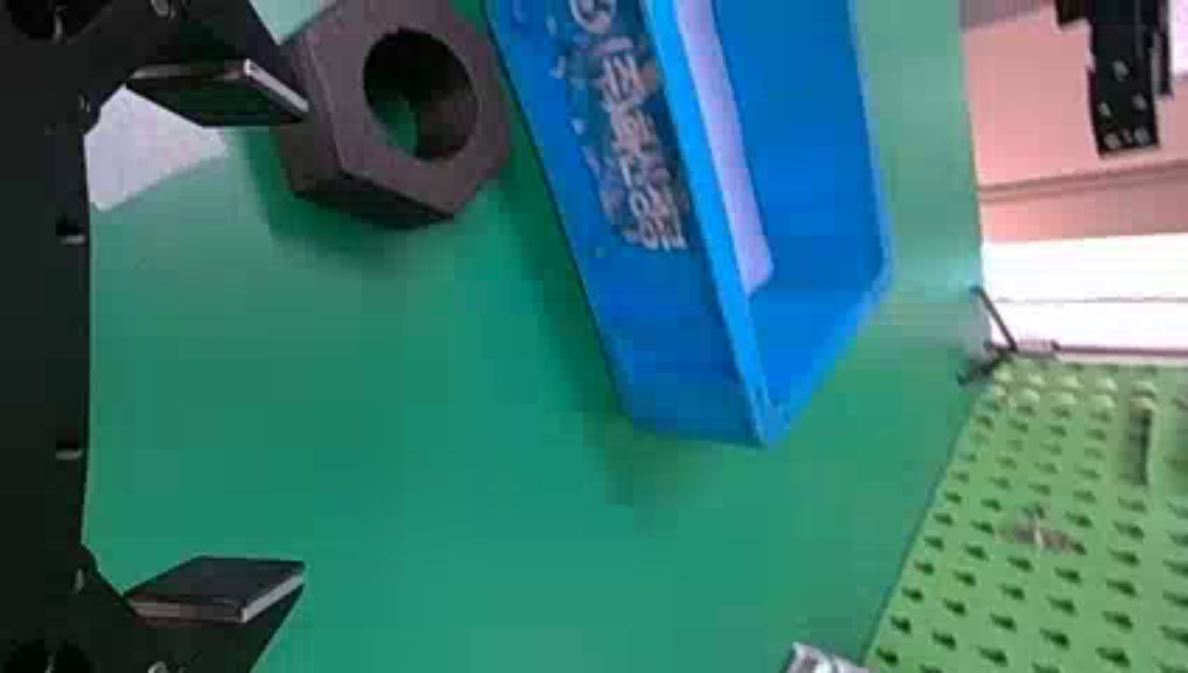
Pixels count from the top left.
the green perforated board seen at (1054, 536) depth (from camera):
78.4 centimeters
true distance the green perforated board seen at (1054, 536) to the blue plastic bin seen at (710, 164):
81.3 centimeters
